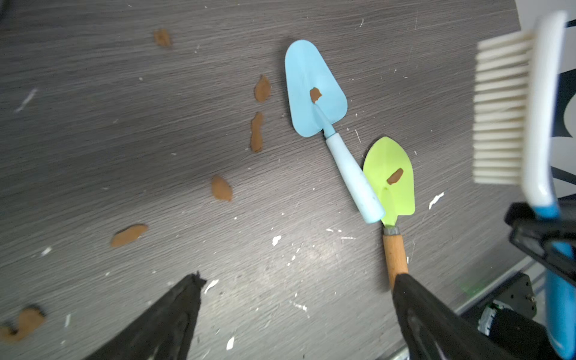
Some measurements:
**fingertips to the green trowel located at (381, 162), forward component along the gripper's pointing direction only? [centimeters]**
16.8

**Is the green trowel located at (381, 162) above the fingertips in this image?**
yes

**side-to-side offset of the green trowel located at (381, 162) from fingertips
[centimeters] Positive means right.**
+11.0

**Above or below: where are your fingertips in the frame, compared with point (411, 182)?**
below

